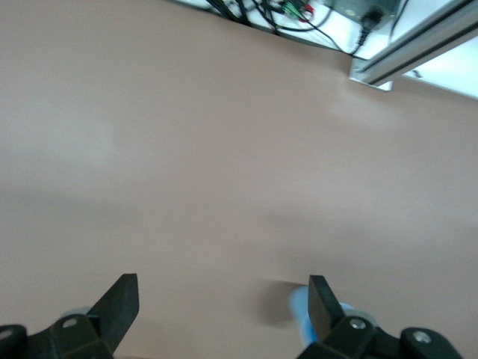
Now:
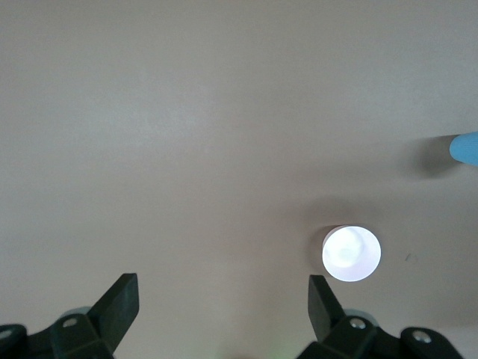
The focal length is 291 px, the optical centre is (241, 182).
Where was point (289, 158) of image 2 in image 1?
[103, 259]
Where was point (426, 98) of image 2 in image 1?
[280, 235]
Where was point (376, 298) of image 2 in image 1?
out of view
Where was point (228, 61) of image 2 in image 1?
[63, 123]
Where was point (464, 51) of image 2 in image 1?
[328, 198]
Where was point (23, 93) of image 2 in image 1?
out of view
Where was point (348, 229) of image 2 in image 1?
out of view
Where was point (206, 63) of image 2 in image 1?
[33, 116]
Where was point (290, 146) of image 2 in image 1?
[109, 246]
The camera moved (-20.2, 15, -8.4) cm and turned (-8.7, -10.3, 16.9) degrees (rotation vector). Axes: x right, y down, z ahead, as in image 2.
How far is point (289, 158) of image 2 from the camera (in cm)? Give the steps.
Match in image 1: (103, 259)
Lens distortion: small
Corrected for the turn = (103, 259) rotated by (8.7, 10.3, -16.9) degrees = (185, 237)
Shift in x = 185 - 289 = -104 px
Pixels from centre = 185 - 241 = -56 px
Depth = (focal length · move right - pixels from centre · move ahead) / shift = (291 · (-20.2) - (-56) · (-8.4)) / (-104) = (-5878.2 - 470.4) / (-104) = -6348.6 / (-104) = 61.0 cm
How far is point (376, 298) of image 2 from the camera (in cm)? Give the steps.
Match in image 1: out of view, so can't triangulate
Depth by eye ≈ 64.7 cm
